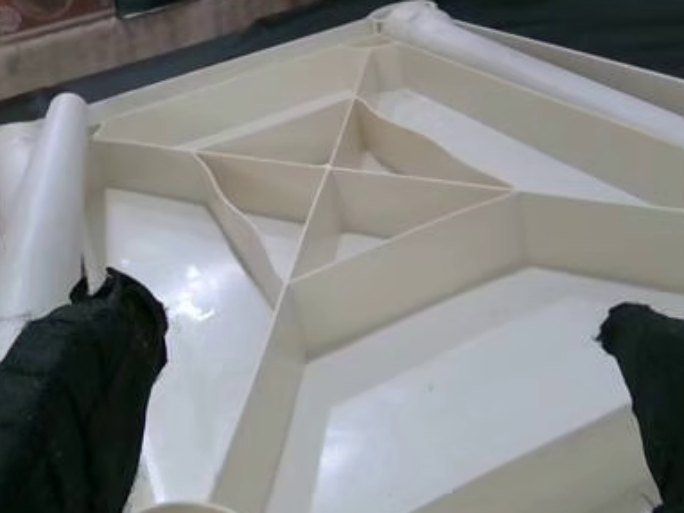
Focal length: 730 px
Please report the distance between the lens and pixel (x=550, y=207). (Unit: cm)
26.4 cm
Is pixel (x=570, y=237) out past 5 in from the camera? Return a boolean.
True
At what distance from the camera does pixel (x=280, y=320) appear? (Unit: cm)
24.5 cm
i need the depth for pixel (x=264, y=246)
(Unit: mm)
303 mm
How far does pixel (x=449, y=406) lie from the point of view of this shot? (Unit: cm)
22.5 cm
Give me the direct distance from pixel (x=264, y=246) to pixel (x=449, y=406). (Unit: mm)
113 mm
